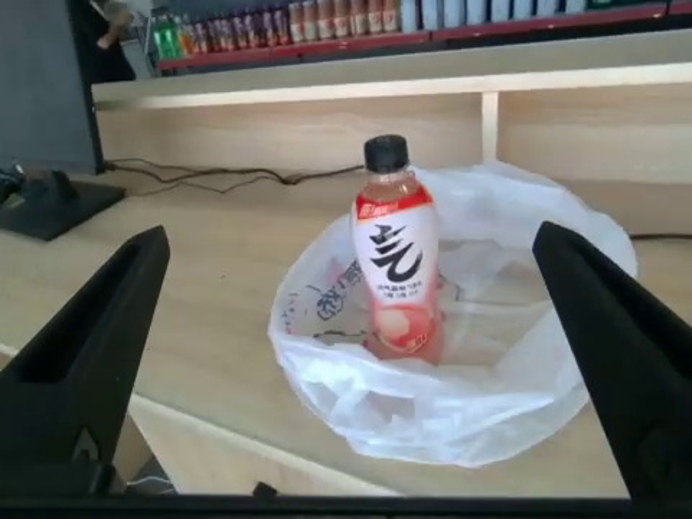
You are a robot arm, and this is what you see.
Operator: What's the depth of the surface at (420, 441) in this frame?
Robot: 32.4 cm
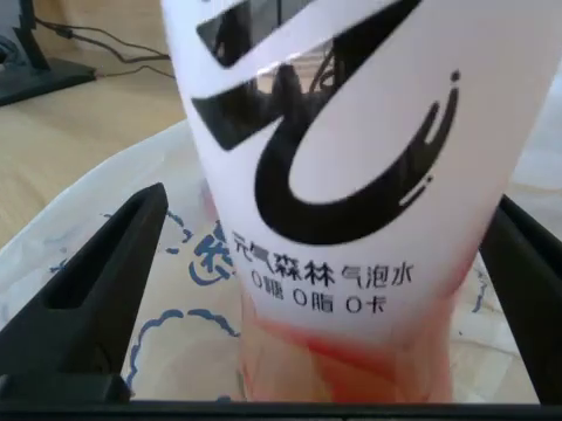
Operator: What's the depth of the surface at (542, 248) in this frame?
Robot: 9.0 cm
